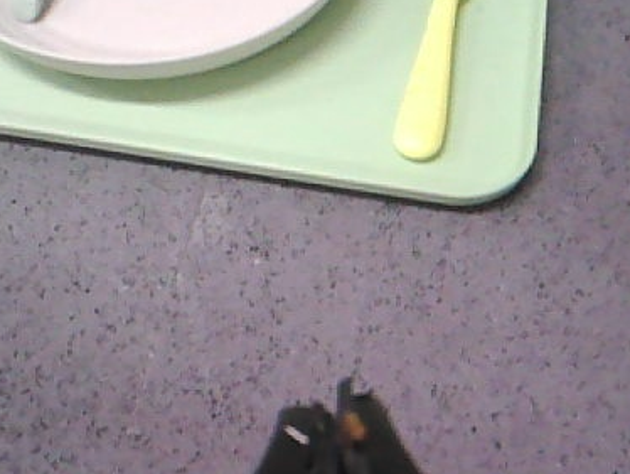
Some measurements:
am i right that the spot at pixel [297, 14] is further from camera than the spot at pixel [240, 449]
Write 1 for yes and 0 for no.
1
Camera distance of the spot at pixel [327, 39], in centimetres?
Approximately 41.9 cm.
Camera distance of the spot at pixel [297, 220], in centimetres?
Approximately 36.0 cm.
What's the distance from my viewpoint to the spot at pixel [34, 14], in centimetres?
Approximately 42.0 cm.
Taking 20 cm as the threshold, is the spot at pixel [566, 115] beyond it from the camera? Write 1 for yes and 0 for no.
1
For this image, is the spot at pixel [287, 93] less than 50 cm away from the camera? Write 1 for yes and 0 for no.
1
